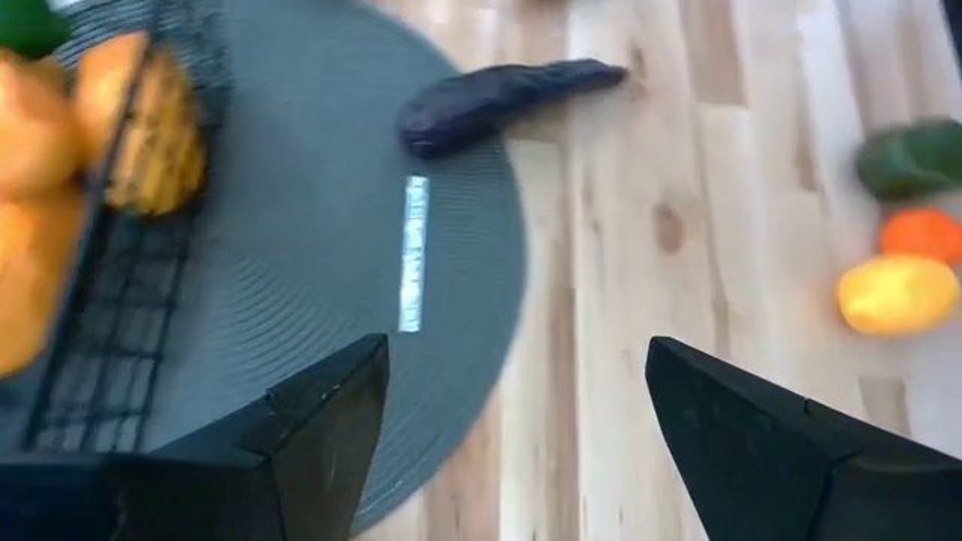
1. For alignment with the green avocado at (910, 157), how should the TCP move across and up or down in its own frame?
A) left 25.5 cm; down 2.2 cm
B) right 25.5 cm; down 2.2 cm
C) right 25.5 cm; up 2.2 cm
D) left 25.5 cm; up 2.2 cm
C
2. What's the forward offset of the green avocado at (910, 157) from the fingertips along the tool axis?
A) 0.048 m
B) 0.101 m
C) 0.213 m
C
